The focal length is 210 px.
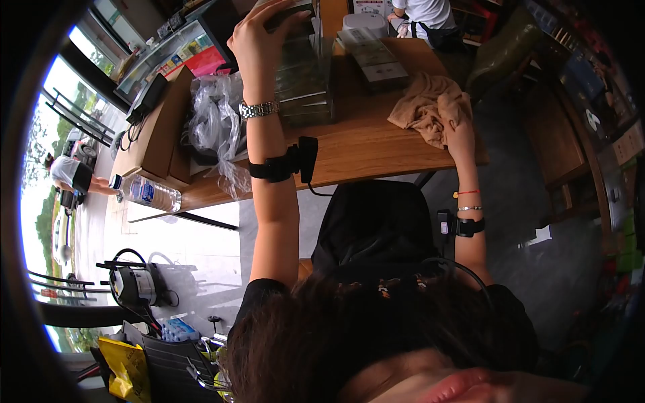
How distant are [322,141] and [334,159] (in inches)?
2.09

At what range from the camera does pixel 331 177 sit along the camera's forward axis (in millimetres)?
415

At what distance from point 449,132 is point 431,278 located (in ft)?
0.98

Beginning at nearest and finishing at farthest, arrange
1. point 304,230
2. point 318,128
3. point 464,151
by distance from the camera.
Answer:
point 464,151, point 318,128, point 304,230

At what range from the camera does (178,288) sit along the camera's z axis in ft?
3.88

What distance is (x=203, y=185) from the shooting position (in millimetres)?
448

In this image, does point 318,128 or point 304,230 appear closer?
point 318,128

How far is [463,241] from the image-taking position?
35.2 cm

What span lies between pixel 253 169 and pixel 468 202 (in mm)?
388

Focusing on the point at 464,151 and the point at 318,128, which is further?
the point at 318,128

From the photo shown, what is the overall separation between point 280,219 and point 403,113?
343mm

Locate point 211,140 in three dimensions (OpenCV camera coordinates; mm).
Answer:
(-278, -141, 383)

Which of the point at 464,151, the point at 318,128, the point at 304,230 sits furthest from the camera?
the point at 304,230

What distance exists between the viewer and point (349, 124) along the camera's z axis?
442 millimetres

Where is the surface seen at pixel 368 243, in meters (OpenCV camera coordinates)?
(0.079, 0.096, 0.504)

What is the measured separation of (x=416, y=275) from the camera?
0.26 m

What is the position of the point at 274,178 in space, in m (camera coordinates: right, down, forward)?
(-0.087, -0.036, 0.280)

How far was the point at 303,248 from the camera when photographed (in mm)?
1139

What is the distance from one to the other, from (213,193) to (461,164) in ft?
1.85

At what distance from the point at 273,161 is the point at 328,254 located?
367mm

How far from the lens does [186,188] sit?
1.510ft

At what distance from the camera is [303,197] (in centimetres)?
123.7
